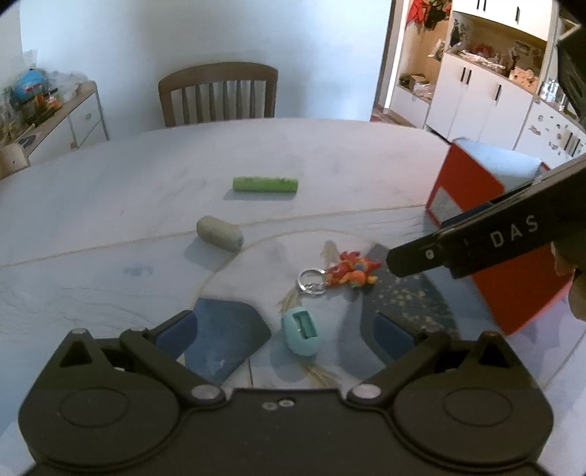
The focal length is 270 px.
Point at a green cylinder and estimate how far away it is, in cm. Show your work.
Pixel: (265, 184)
Edge pixels: (232, 184), (297, 186)
Size in the image = √((297 − 232)² + (186 − 184)²) = 65 px
Physical size ≈ 8.0 cm
Distance from the camera = focal length × physical size / size in the image = 270 × 8.0 / 65 = 33.2 cm
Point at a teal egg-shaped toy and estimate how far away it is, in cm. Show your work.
Pixel: (301, 331)
Edge pixels: (293, 307), (307, 357)
Size in the image = √((307 − 293)² + (357 − 307)²) = 52 px
Physical size ≈ 3.9 cm
Distance from the camera = focal length × physical size / size in the image = 270 × 3.9 / 52 = 20.2 cm
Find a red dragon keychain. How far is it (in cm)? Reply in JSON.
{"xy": [351, 272], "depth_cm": 24.6}
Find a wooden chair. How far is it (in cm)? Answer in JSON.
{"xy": [218, 74], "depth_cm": 83.9}
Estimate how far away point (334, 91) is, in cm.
111.7
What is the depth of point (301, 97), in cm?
110.6
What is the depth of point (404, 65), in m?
2.261
